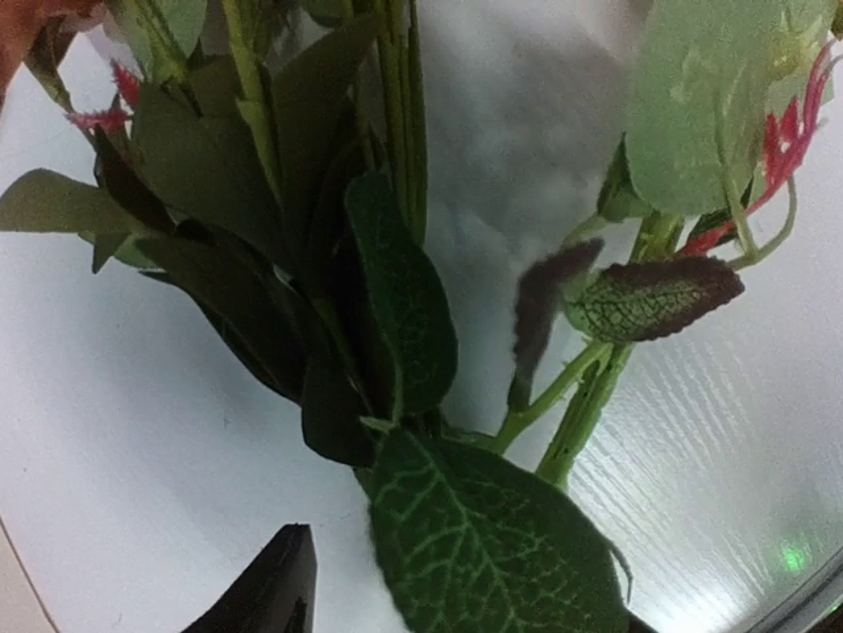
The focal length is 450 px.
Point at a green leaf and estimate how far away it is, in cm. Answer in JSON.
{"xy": [408, 300], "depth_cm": 7.1}
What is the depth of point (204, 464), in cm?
11.8
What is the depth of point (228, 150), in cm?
6.1
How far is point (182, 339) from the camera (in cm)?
11.4
